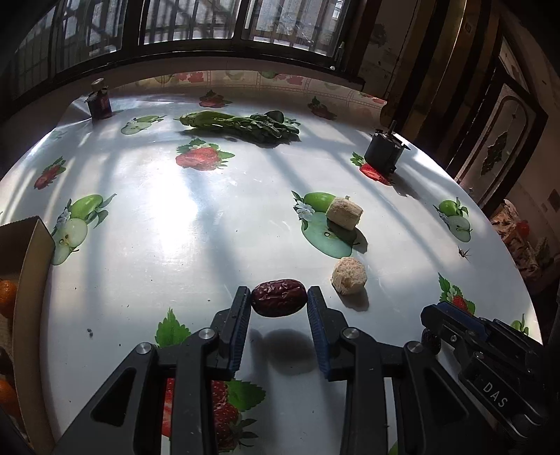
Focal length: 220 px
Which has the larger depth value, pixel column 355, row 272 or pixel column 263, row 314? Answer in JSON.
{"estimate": "pixel column 355, row 272"}
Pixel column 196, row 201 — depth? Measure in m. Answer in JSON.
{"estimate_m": 0.191}
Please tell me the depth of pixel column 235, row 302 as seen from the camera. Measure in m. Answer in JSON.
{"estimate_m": 0.099}
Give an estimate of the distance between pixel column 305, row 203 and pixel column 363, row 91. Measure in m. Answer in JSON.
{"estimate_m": 1.286}
